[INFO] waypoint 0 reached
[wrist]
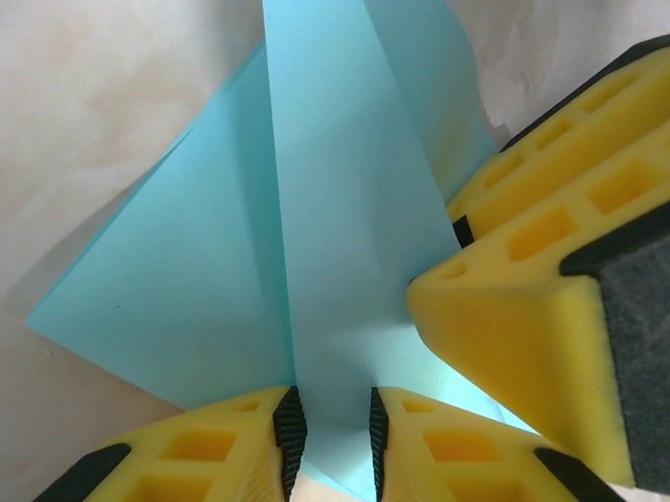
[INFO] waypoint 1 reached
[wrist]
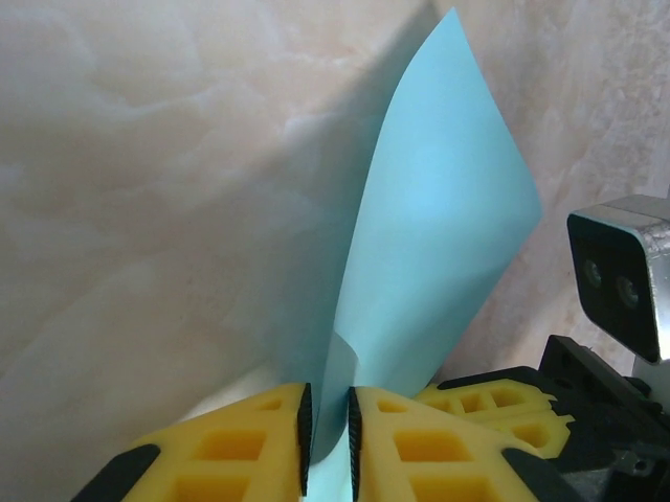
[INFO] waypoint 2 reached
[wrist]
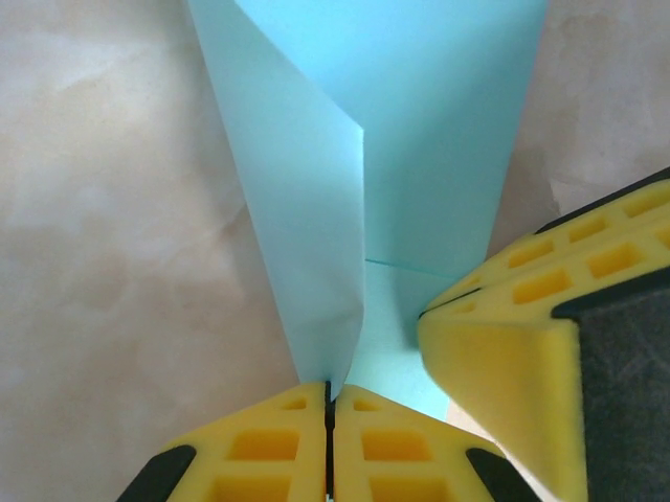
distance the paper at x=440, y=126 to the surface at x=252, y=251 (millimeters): 57
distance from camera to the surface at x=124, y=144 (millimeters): 82
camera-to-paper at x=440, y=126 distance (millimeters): 104
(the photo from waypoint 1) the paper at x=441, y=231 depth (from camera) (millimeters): 144
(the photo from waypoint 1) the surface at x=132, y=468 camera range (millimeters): 58
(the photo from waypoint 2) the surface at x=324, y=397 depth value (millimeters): 82
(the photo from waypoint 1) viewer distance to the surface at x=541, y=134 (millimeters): 194
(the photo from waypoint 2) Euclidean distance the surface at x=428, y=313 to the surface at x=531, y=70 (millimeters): 75
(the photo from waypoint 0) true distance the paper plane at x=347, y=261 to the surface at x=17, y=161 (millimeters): 61
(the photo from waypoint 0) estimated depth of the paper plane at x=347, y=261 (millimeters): 89
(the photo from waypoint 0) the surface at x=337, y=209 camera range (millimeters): 87
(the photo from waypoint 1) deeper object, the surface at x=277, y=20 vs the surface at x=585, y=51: surface at x=585, y=51
